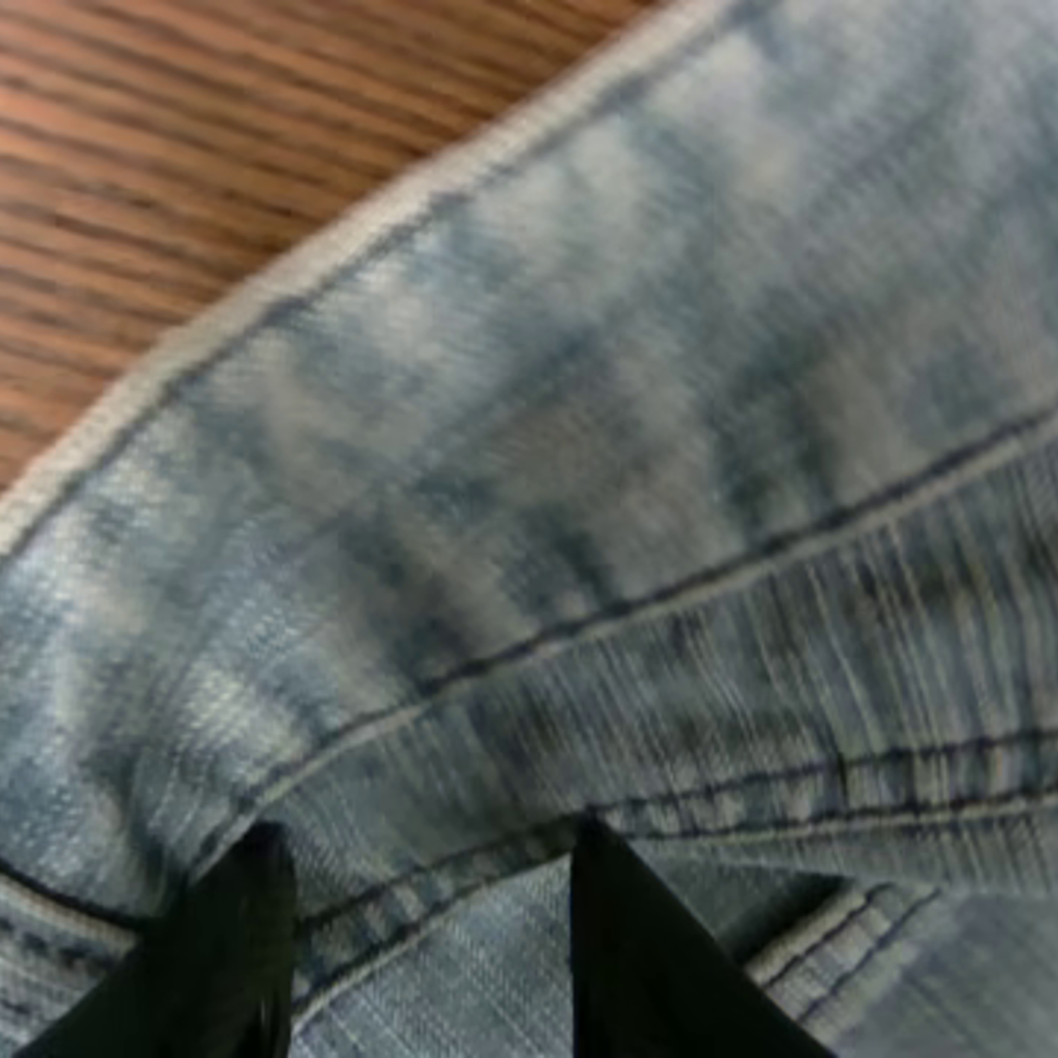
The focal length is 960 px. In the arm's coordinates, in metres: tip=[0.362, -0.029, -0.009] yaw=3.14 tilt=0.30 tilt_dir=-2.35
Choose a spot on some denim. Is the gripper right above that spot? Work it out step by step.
Denim: at (742, 495)
Spot straight below the gripper: (416, 844)
Gap right in the picture: about 0.034 m
Gap up in the picture: about 0.035 m
Picture right, in the arm's axes = (cos(yaw), sin(yaw)) = (cos(3.14), sin(3.14)) = (-1.000, 0.002)
Picture up, in the arm's axes = (-sin(yaw), cos(yaw)) = (-0.002, -1.000)
Move = gap right * picture right + gap up * picture up = 0.034 * (-1.000, 0.002) + 0.035 * (-0.002, -1.000) = (-0.034, -0.035) m
Target = tip + move = (0.362, -0.029) + (-0.034, -0.035) = (0.328, -0.064) m
Length of the move = sqrt((-0.034)^2 + (-0.035)^2) = 0.049 m
Lined up (within 0.02 m)? 0.049 >= 0.02, so no
